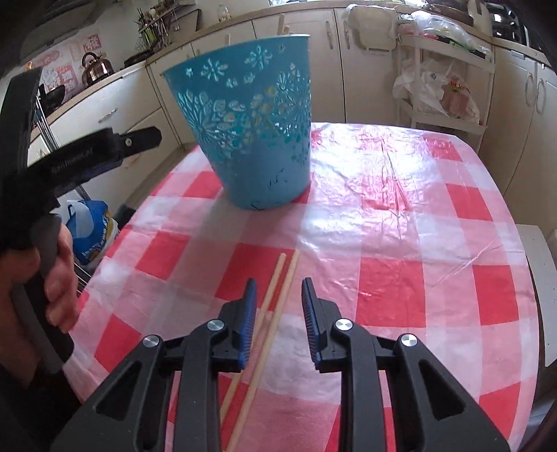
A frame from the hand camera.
What's the depth of the checked worktop near x=400, y=216 in this frame in mm? Digits only. Answer: 182
What's the depth of the spot at pixel x=339, y=404 in this frame in mm? Digits only. Answer: 97
What's the depth of the spot at pixel x=338, y=293 in this frame in mm? Digits only. Answer: 150
What's the depth of the spot at pixel x=163, y=269 in this frame in mm? Digits only. Answer: 191
